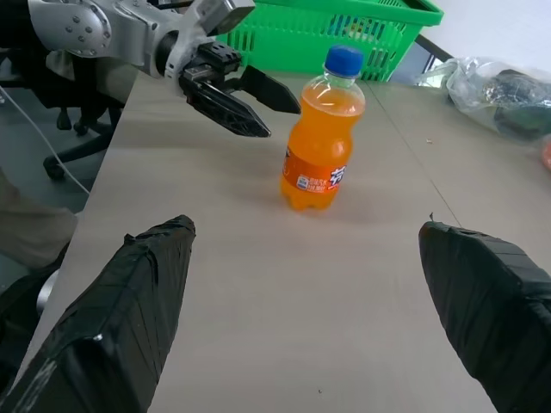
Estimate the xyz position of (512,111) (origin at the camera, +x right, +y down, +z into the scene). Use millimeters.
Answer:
(371, -147, 516)

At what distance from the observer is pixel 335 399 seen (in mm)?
222

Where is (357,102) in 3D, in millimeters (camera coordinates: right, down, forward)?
(69, -83, 271)

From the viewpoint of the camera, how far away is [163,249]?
0.077 metres

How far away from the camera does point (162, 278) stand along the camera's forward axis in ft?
0.246

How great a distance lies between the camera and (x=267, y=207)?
34.4 centimetres

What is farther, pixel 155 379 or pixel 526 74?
pixel 526 74

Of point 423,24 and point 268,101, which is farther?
point 423,24

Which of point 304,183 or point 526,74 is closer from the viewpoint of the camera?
point 304,183

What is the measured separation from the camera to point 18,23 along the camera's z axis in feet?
0.991

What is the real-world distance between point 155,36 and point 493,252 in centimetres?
31.8

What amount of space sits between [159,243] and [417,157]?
45.3 centimetres

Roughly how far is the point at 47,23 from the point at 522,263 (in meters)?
0.373

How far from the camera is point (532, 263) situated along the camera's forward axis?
69 mm

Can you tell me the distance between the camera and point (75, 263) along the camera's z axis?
262 mm

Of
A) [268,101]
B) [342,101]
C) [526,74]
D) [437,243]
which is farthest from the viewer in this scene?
[526,74]

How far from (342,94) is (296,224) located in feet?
0.421

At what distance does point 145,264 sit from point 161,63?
294 millimetres

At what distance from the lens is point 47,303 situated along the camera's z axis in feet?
0.771

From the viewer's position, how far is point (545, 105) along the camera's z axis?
1.585 feet

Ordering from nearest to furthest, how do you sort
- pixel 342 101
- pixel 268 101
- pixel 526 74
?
pixel 342 101 → pixel 268 101 → pixel 526 74

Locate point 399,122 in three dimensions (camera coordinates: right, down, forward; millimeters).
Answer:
(203, -133, 533)

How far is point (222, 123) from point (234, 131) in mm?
13
